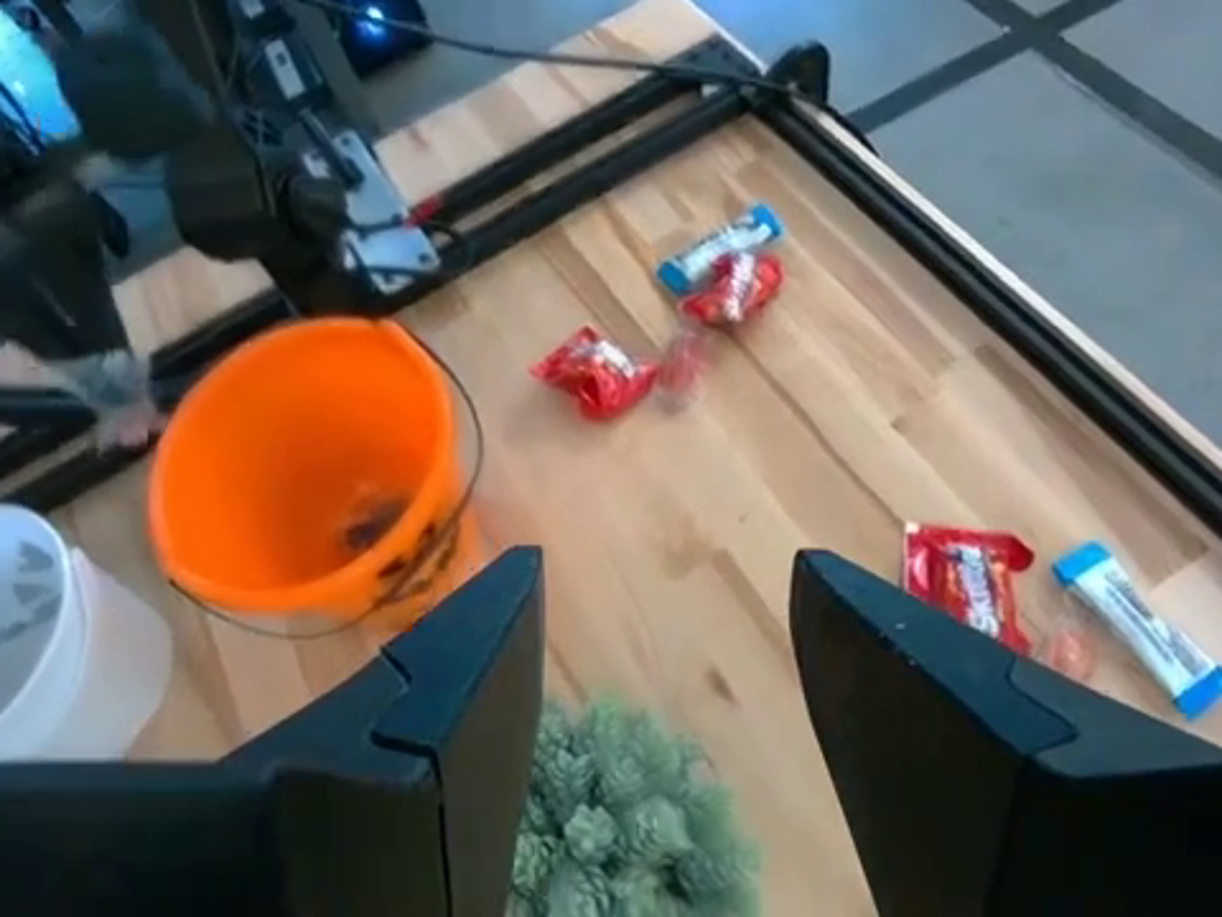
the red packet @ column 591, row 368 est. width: 4.5 centimetres
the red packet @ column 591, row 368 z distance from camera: 54.6 centimetres
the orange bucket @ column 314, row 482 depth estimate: 51.9 centimetres
